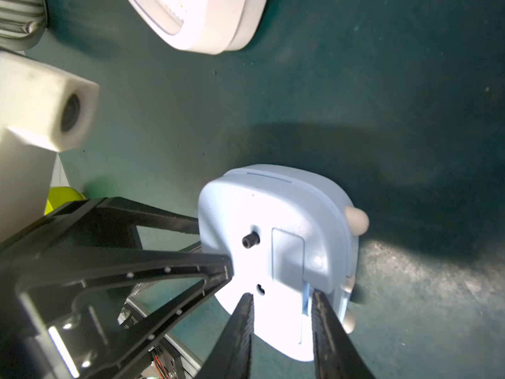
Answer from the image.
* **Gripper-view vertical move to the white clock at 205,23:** up
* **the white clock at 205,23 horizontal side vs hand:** left
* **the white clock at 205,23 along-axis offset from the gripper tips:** 0.052 meters
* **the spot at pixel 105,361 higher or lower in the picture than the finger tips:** lower
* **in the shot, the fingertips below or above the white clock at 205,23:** below
